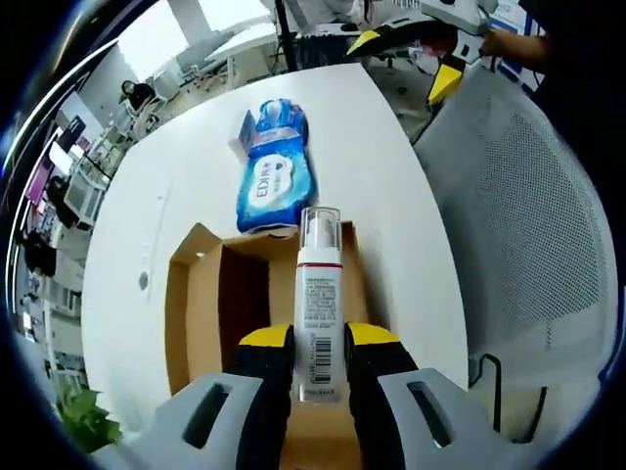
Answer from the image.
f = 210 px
For the blue wipes pack located at (274,186) versus the matt brown cardboard shoe box located at (210,313), the deeper object is the blue wipes pack.
As far as I can tell, the spot at pixel (179,373) is 8 in from the camera.
The spray bottle located at (318,313) sits 4 in from the camera.
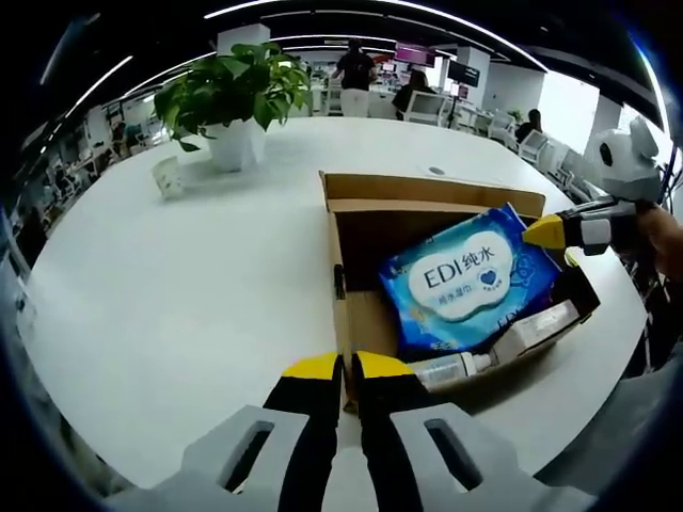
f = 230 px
For the spot at pixel (518,120) versus the spot at pixel (320,278), the deeper object is the spot at pixel (518,120).
As far as I can tell, the wipes pack located at (470,278) is 7 in from the camera.
The tabletop located at (192,277) sits 10 in from the camera.
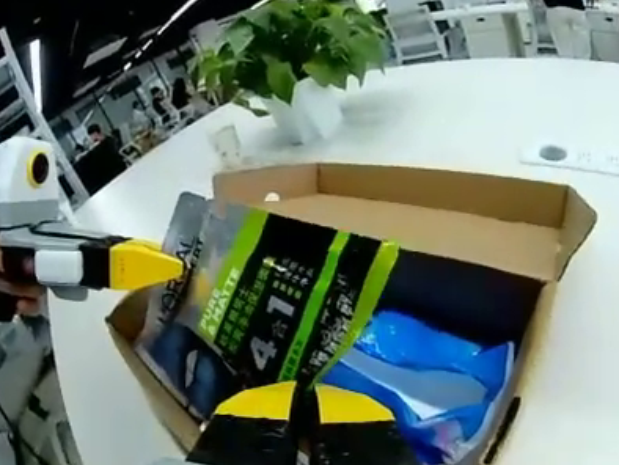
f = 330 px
For the spot at pixel (489,263) versus the spot at pixel (140,52), the deeper object is the spot at pixel (140,52).
As far as I can tell, the spot at pixel (483,40) is 89 in from the camera.
The glossy black-and-green soft pouch located at (274,296) sits 6 in from the camera.
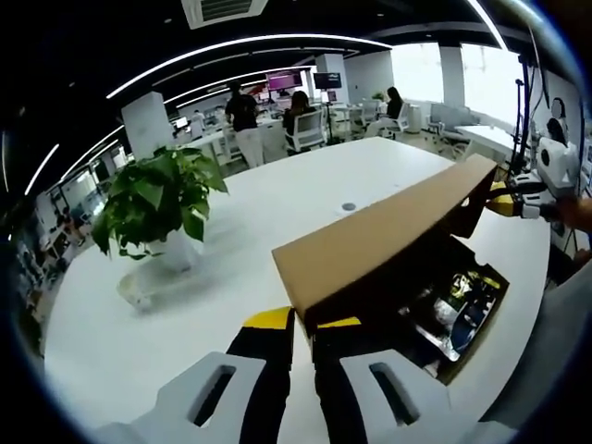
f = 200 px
For the potted green plant located at (157,199) versus the spot at pixel (366,190), the deeper object is the spot at pixel (366,190).
As far as I can tell, the spot at pixel (323,126) is 103 in from the camera.
The spot at pixel (186,338) sits 11 in from the camera.
